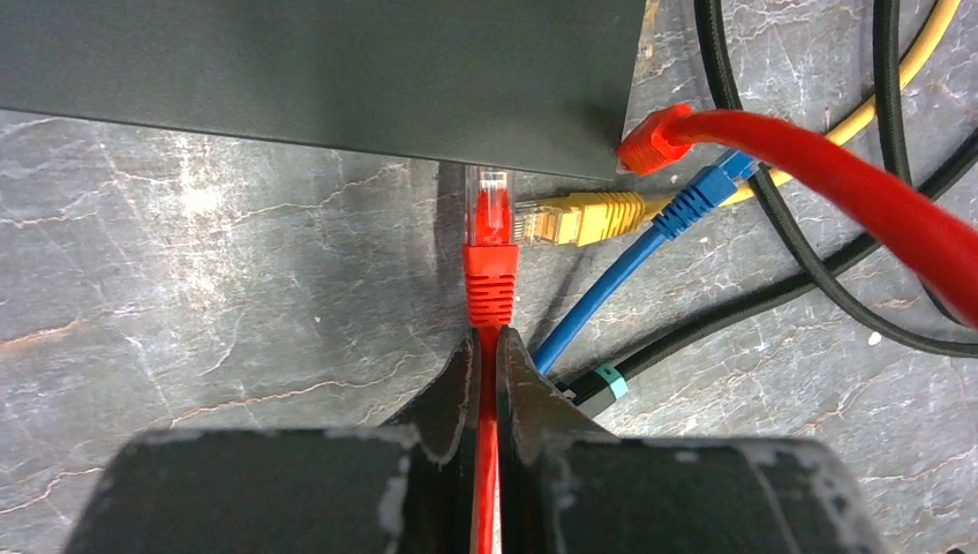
- State the lateral offset of the red plug located at (649, 149) with respect to the gripper tips. Use a full sentence.
- The arm's lateral step to align the jaws with the red plug located at (649, 149) is 1.5 in right.
- how much do we shift the wrist sideways to center the fingers on the yellow plug located at (585, 218)
Use a full sentence.
- Seen from the wrist camera, the yellow plug located at (585, 218) is offset from the fingertips by 1.1 in right.
- how far ahead of the gripper tips is the yellow plug located at (585, 218) along its axis
Use a full sentence.
- Looking down the gripper's axis, the fingertips are behind the yellow plug located at (585, 218) by 0.9 in.
- The red plug located at (649, 149): how far in front of the fingers, along the direction the hand points? Use a full sentence.
- The red plug located at (649, 149) lies ahead of the gripper tips, along the gripper axis, by 0.8 in.
